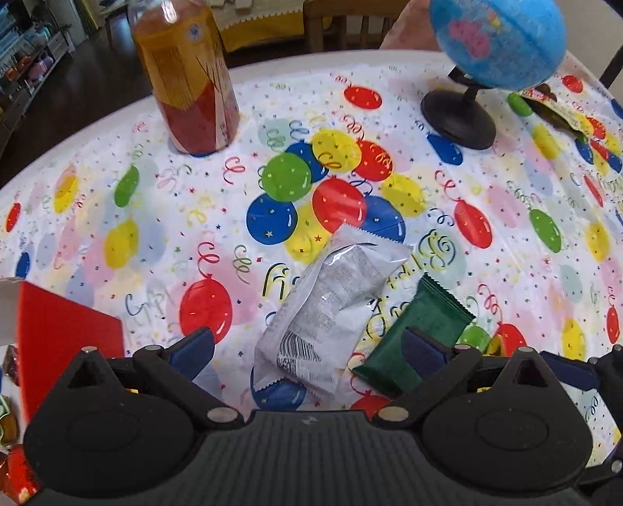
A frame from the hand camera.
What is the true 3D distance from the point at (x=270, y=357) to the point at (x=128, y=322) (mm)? 126 millimetres
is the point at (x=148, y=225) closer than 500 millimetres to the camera yes
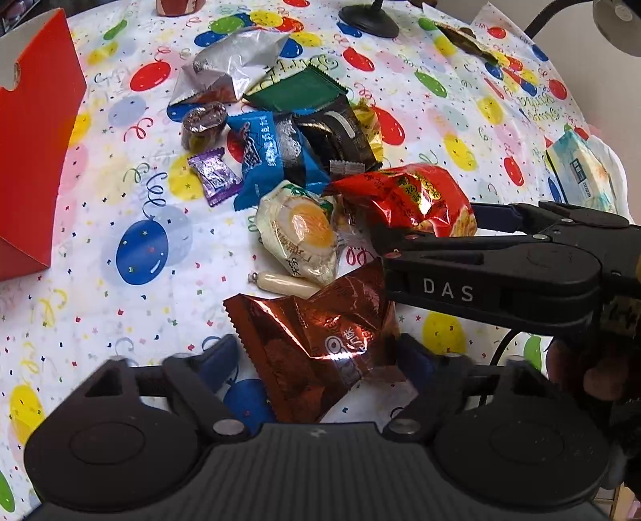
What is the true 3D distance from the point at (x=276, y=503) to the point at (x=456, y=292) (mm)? 86 millimetres
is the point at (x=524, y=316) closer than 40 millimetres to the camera no
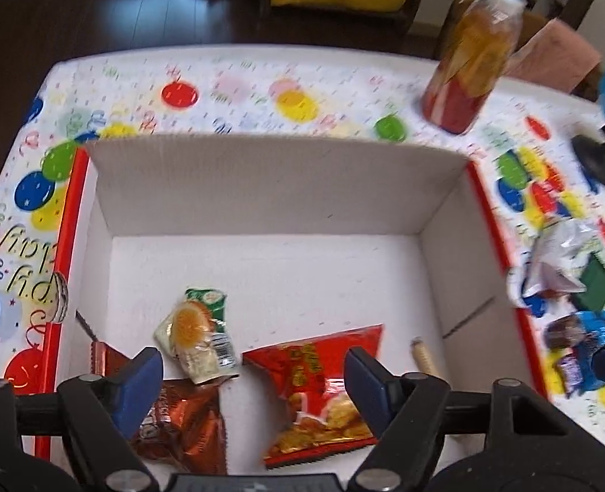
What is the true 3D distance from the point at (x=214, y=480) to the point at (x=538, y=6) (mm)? 3561 millimetres
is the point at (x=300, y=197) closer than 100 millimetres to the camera no
